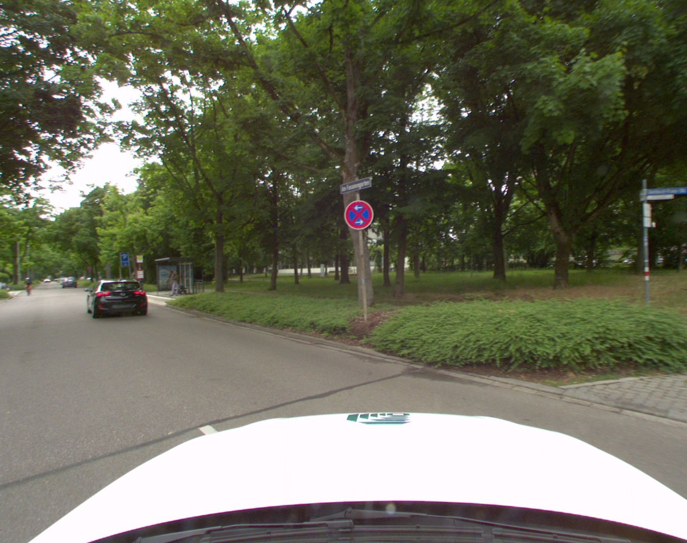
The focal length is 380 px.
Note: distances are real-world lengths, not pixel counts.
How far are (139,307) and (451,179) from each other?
12269mm

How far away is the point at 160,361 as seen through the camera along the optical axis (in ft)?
23.7

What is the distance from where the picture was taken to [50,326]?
13948mm

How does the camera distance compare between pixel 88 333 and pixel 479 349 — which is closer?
pixel 479 349

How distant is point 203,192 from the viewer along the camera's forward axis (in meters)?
17.4

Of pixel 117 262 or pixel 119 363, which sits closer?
pixel 119 363

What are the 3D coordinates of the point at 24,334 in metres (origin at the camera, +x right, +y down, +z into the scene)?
(-9.33, 1.81, 12.17)

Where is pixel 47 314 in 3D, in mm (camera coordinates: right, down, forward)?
(-13403, 1907, 18779)

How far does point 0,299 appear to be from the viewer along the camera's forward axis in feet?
111

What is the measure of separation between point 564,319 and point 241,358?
5542mm

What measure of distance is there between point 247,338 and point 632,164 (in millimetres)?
13464

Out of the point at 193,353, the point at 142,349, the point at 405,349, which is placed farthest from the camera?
the point at 142,349

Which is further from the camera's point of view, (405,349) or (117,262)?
(117,262)

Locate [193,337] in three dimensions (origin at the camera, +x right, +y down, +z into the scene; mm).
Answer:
(-3751, 1648, 10123)

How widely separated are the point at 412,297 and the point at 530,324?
1019 centimetres

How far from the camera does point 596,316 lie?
5.39 meters

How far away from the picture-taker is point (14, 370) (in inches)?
283

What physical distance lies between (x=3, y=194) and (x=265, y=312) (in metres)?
17.5

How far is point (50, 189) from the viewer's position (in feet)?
69.8

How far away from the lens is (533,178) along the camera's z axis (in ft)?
39.5

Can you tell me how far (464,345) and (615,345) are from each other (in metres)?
2.01

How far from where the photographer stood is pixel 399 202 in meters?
14.5

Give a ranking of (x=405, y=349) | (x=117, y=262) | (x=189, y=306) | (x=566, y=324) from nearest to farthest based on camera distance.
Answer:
(x=566, y=324) < (x=405, y=349) < (x=189, y=306) < (x=117, y=262)
